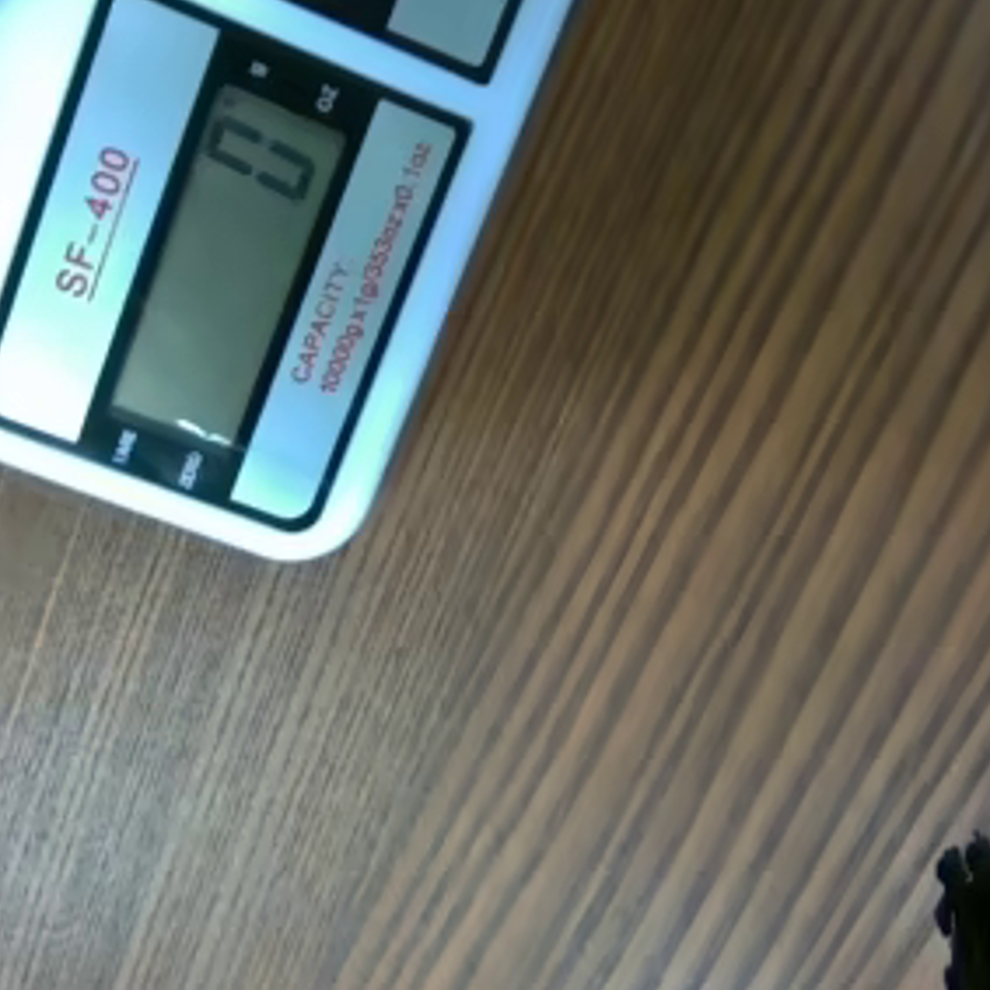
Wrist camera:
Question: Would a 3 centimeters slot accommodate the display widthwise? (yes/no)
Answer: Yes

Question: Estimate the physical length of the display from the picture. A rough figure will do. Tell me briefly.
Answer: close to 5 centimeters

